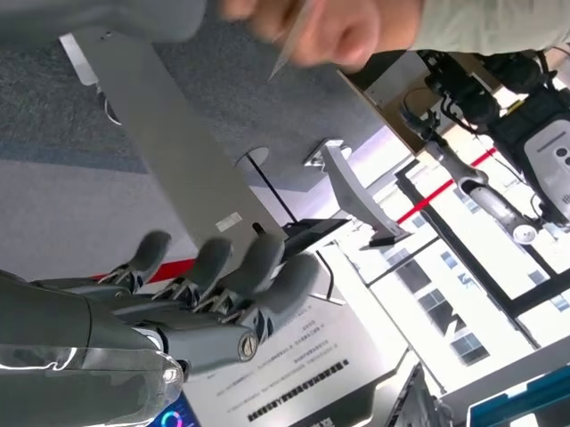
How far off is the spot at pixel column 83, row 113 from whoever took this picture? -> approx. 1.53 m
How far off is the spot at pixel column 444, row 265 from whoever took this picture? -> approx. 5.68 m
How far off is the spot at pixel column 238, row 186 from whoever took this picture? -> approx. 1.01 m
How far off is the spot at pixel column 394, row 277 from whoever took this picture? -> approx. 6.11 m
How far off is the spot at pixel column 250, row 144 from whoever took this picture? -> approx. 2.69 m
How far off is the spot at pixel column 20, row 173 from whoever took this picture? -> approx. 1.56 m
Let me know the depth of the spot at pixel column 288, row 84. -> approx. 2.39 m
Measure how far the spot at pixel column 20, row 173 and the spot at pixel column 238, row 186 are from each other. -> approx. 1.17 m
